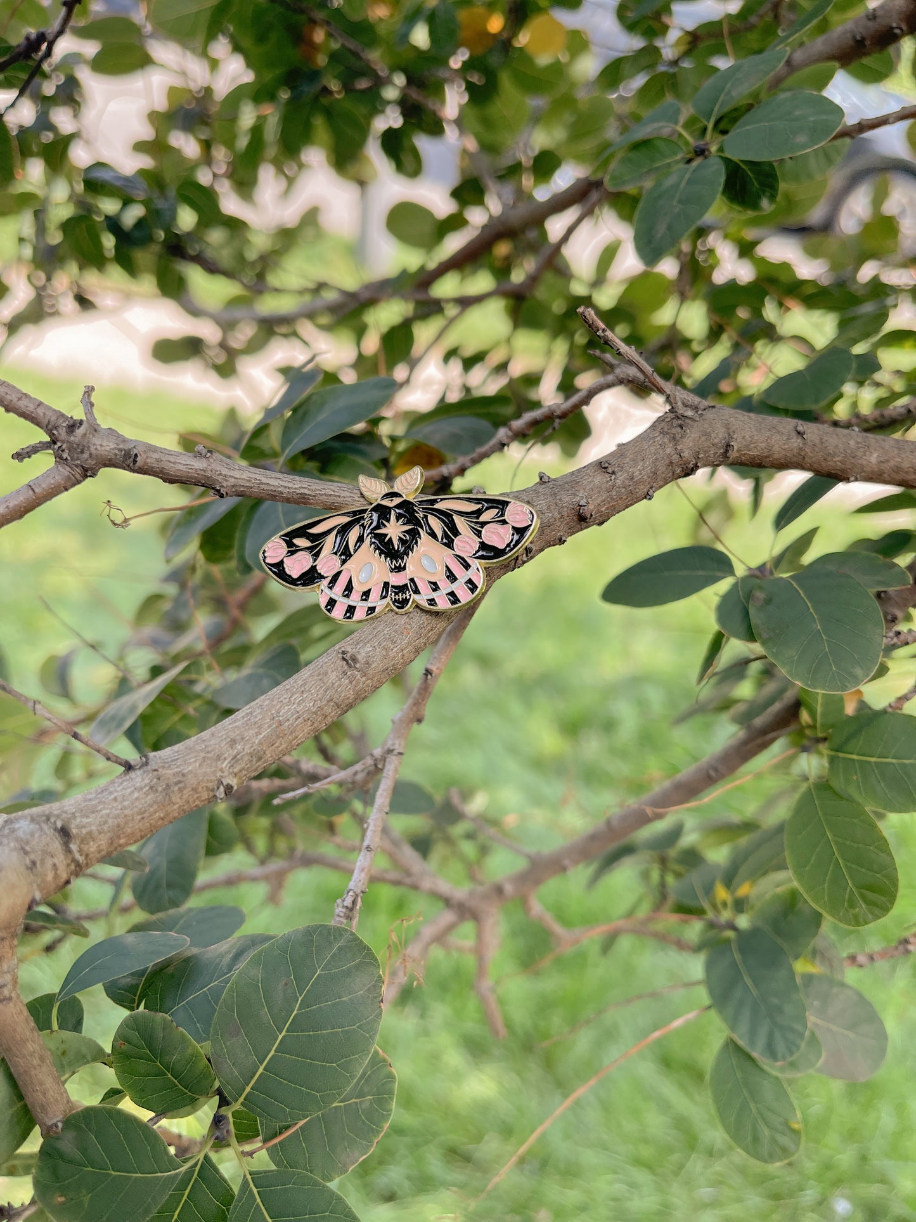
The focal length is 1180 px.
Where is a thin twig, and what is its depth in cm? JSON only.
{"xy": [393, 768], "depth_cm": 21.1}
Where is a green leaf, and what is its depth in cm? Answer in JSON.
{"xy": [298, 1023], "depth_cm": 17.9}
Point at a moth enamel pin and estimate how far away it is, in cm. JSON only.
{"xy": [399, 550], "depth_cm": 21.6}
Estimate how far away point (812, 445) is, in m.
0.232
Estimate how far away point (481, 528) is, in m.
0.213
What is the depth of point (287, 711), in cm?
18.5
